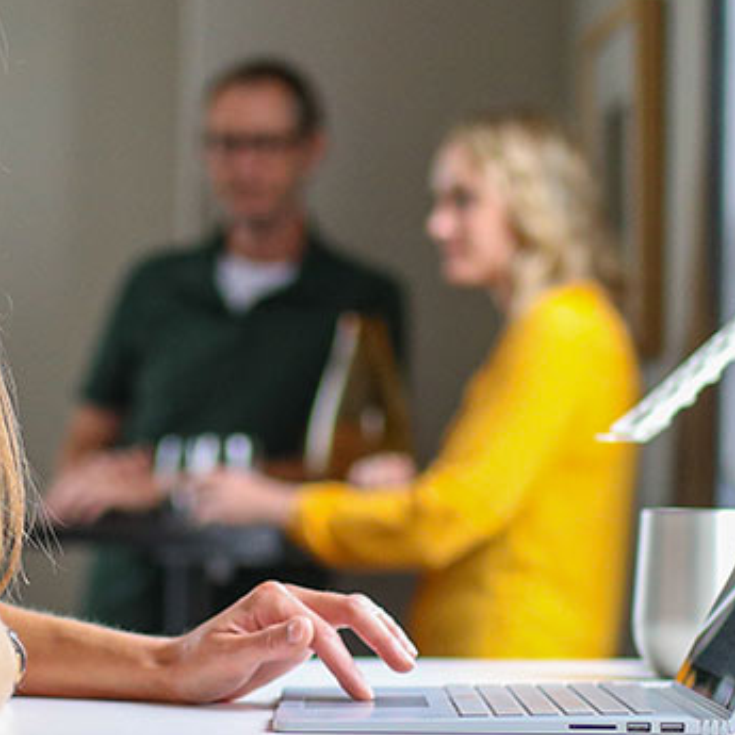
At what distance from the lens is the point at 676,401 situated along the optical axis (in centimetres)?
136

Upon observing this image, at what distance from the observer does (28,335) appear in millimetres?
3777

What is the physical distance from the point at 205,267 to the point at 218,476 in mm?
655

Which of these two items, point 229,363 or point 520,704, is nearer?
point 520,704

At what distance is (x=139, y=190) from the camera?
3.81 metres

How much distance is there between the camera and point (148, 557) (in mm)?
3231

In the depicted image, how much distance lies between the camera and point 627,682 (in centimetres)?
129

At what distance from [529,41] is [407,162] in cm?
30

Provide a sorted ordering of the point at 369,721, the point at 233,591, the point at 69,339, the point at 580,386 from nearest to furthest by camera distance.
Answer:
the point at 369,721 → the point at 580,386 → the point at 233,591 → the point at 69,339

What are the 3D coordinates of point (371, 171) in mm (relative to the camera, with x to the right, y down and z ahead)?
(7, -349, 3521)

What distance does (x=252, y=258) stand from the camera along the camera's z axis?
337 centimetres

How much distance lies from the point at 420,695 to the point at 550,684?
4.8 inches

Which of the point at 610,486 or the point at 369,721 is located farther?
the point at 610,486

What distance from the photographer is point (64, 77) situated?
381 cm

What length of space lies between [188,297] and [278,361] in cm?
21

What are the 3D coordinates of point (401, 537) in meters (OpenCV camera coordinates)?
(0.04, 0.23, 2.61)

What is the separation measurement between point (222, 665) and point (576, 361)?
1.47 m

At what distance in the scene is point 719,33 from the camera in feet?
8.62

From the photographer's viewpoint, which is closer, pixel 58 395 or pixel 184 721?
pixel 184 721

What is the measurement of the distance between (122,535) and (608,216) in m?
1.00

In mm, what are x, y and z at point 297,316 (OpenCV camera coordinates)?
(-119, -86, 3329)

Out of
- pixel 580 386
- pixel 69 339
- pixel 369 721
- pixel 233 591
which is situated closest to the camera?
pixel 369 721

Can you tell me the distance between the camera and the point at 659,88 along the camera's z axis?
9.45ft
